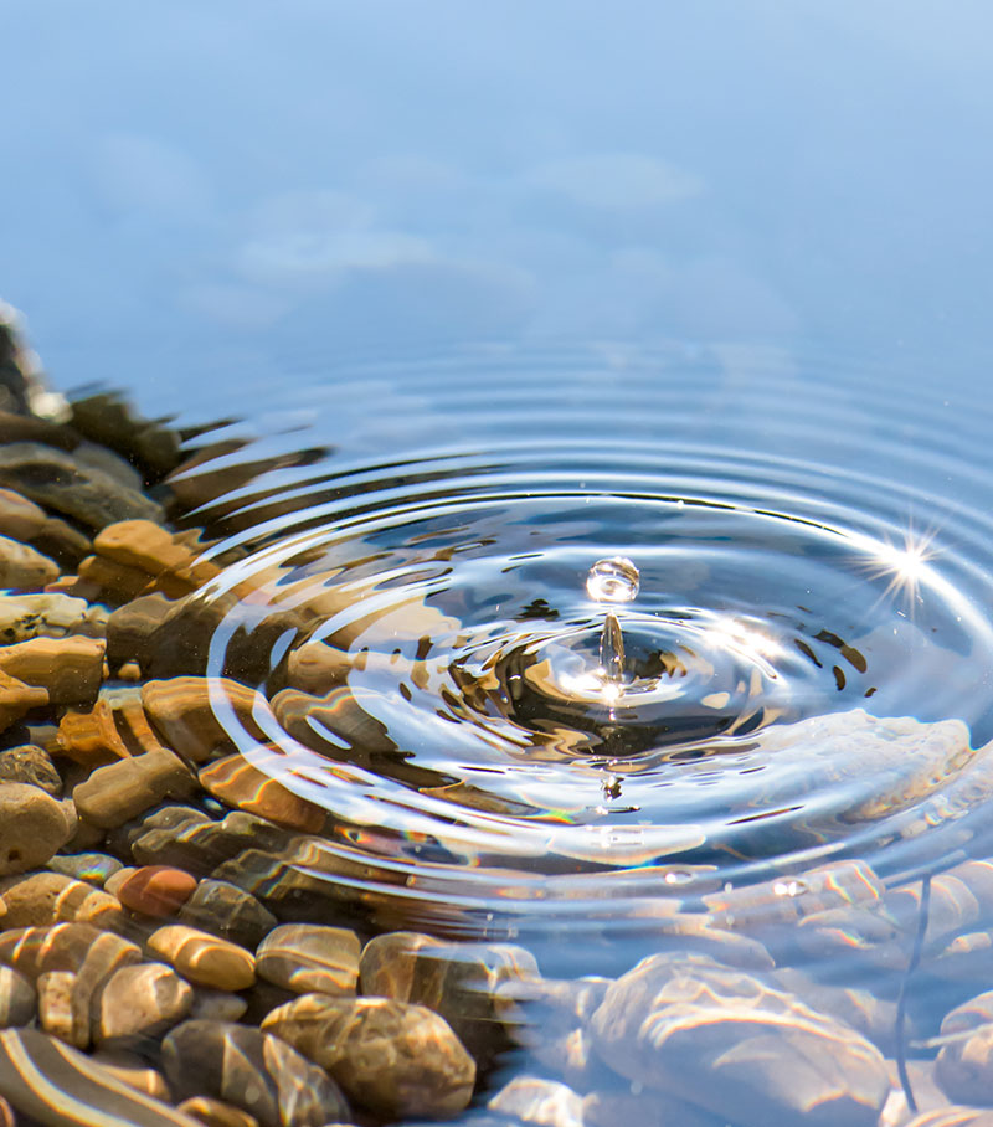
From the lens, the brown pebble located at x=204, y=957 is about 22 cm away.
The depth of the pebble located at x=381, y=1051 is 20 cm.
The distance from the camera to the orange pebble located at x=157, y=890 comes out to 23 cm.
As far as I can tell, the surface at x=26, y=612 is 30 cm from the camera.
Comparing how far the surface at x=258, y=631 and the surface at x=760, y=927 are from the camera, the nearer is the surface at x=760, y=927.
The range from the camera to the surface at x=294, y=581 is 30 cm.
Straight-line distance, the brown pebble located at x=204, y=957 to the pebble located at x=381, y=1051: 3 cm.
